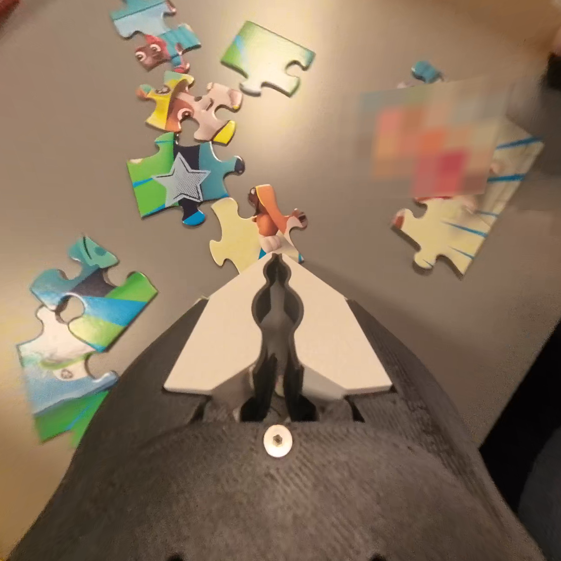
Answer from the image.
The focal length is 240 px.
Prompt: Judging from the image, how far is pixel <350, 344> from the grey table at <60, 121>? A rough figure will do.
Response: As the crow flies, pixel <350, 344> to the grey table at <60, 121> is 23cm.

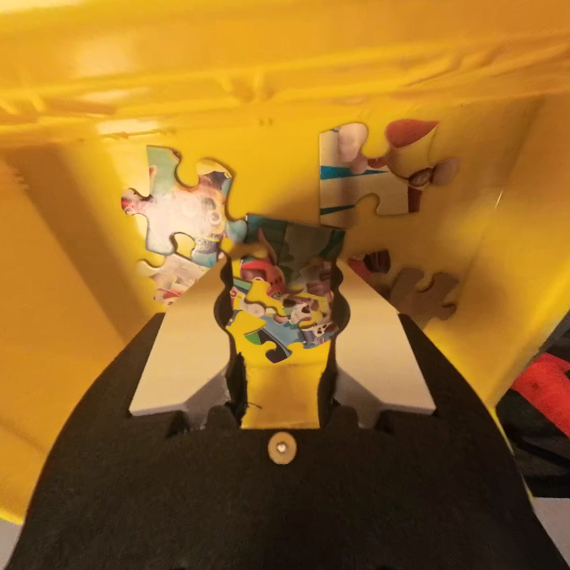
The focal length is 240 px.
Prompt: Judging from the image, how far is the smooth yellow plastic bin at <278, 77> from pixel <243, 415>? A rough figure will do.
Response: As the crow flies, the smooth yellow plastic bin at <278, 77> to pixel <243, 415> is 20cm.

